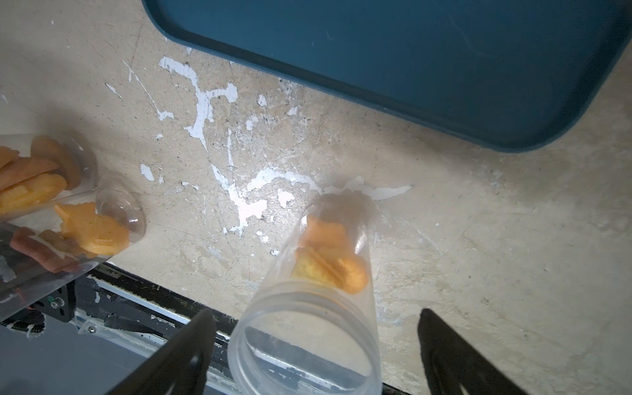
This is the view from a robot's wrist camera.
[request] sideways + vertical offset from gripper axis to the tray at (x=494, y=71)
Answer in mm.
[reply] 116 to the right, 91 up
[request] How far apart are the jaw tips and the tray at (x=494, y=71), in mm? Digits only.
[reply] 180
